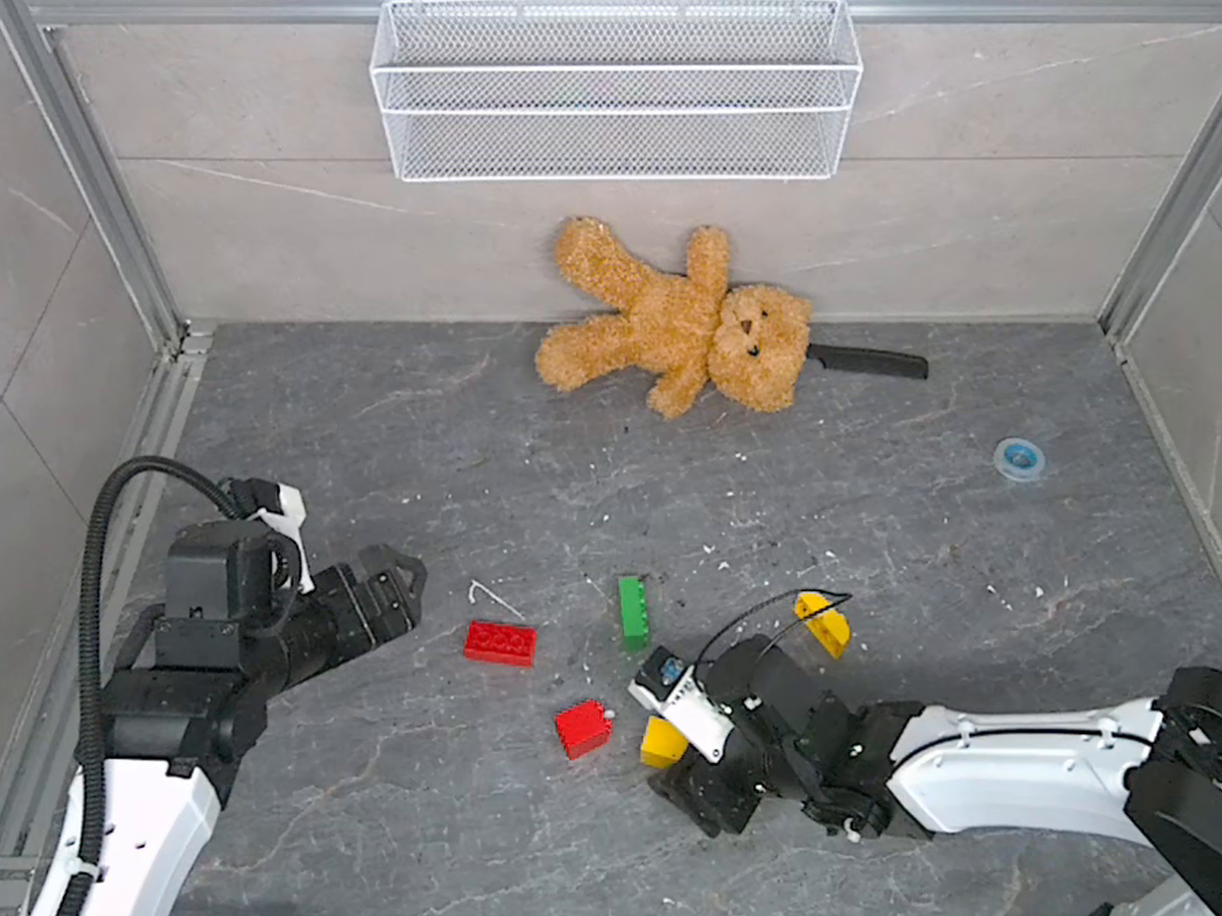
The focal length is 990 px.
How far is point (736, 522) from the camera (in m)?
1.051
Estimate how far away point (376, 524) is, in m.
1.052
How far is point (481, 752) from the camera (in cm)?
89.7
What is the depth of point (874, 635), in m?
0.974
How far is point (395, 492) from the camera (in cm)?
108.1
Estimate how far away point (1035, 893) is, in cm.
82.3
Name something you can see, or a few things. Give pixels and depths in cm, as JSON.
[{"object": "brown teddy bear", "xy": [692, 329], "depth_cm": 113.4}, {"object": "black comb", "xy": [877, 362], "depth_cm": 119.6}, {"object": "blue tape roll", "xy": [1019, 460], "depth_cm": 110.3}]
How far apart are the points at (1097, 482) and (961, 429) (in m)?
0.152
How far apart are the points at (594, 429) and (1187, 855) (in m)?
0.753
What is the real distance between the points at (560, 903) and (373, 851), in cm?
16.5
